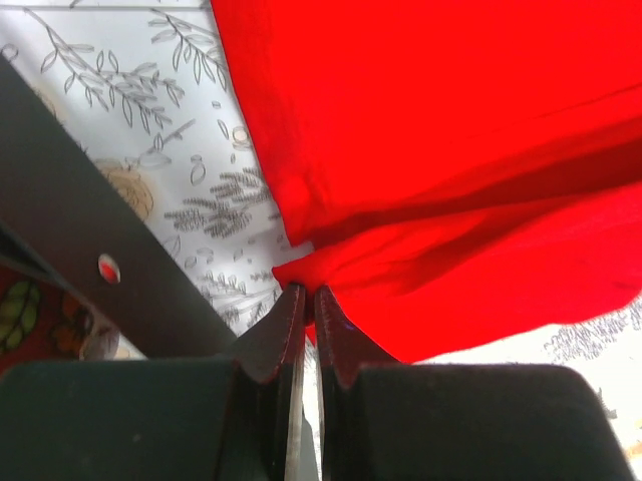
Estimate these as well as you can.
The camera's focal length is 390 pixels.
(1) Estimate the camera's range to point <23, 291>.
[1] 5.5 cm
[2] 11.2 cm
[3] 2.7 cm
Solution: 2
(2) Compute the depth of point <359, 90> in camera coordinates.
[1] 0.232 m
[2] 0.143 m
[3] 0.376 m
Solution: 2
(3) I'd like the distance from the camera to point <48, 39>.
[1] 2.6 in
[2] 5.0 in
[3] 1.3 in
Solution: 2
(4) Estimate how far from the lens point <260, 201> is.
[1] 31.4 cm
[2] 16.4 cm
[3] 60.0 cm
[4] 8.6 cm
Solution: 2
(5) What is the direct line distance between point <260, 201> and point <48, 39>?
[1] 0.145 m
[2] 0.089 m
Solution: 2
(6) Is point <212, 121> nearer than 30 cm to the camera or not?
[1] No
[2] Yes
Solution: 2
